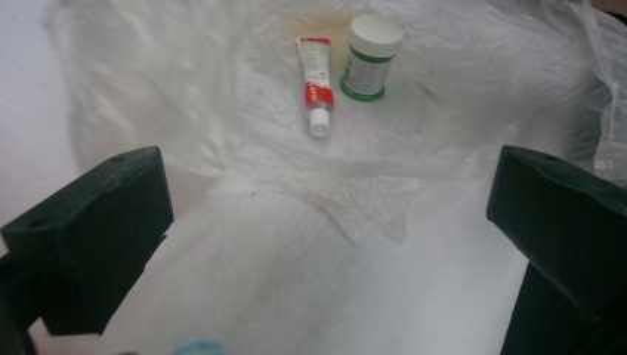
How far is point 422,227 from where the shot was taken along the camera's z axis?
204 mm

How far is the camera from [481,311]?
0.577 feet

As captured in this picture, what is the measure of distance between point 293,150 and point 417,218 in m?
0.095

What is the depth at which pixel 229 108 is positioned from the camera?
0.242 meters

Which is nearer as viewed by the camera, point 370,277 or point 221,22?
point 370,277

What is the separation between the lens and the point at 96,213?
0.059 meters

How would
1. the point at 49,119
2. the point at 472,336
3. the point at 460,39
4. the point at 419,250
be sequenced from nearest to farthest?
1. the point at 472,336
2. the point at 419,250
3. the point at 49,119
4. the point at 460,39

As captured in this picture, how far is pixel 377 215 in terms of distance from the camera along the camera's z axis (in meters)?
0.204

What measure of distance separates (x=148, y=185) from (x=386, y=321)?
0.140 metres

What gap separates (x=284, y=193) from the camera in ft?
0.677

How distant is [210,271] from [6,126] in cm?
17.6

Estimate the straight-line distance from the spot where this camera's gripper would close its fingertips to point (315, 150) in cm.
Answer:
12.3

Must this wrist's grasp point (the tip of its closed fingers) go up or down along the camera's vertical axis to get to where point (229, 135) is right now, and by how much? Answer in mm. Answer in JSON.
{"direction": "up", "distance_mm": 26}

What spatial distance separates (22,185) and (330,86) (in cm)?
21.1

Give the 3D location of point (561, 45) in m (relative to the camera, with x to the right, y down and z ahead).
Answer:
(0.278, -0.149, 0.358)

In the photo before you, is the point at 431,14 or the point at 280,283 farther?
the point at 431,14

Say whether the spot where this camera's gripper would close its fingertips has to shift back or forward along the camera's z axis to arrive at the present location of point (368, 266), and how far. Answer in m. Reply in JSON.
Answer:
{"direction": "forward", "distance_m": 0.076}

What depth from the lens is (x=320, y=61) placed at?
0.282 metres

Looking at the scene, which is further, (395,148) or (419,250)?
(395,148)

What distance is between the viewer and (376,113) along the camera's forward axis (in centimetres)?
26.1

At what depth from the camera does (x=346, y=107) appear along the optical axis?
0.260m

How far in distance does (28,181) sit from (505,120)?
0.350 meters

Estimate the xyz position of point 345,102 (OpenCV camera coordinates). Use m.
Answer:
(0.026, -0.062, 0.263)

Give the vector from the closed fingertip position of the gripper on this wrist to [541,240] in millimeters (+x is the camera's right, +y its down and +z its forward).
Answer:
(43, 18, -41)

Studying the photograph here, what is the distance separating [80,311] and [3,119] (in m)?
0.239

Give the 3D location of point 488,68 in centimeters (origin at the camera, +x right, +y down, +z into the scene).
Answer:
(17.5, -10.9, 31.9)

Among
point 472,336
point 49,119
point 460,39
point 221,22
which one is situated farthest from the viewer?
point 460,39
